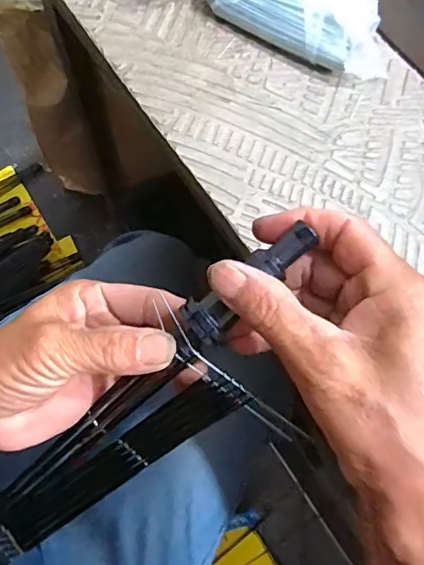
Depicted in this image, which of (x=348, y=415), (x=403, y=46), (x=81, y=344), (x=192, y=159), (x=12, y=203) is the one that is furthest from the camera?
(x=12, y=203)

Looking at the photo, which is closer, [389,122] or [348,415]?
[348,415]

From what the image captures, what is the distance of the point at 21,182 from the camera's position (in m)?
1.074

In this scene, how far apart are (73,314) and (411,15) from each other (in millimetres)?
295

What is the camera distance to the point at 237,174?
0.307 metres

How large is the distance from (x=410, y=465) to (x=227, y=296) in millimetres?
85

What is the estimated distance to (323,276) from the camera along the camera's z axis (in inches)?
8.93

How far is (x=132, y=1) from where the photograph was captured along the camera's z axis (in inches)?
12.80

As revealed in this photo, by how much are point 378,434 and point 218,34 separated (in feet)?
0.899

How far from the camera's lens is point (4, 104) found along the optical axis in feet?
3.508

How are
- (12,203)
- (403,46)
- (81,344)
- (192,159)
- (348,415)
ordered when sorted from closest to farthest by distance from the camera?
(348,415), (81,344), (192,159), (403,46), (12,203)

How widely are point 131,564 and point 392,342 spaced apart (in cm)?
32.8

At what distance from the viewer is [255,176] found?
30.8cm

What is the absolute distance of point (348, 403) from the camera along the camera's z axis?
18.3 centimetres

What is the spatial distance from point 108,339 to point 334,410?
9.6 cm

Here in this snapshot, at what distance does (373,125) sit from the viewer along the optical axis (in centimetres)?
32.5

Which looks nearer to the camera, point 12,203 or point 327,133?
point 327,133

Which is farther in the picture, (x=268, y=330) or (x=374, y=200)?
(x=374, y=200)

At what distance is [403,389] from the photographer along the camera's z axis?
0.182 m

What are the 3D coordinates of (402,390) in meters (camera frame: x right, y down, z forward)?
(0.064, 0.036, 0.182)

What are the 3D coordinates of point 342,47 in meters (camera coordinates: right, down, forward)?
(0.083, -0.153, 0.314)

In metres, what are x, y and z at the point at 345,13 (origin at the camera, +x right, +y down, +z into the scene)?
(0.085, -0.174, 0.310)

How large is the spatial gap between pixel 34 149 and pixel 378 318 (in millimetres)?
1064
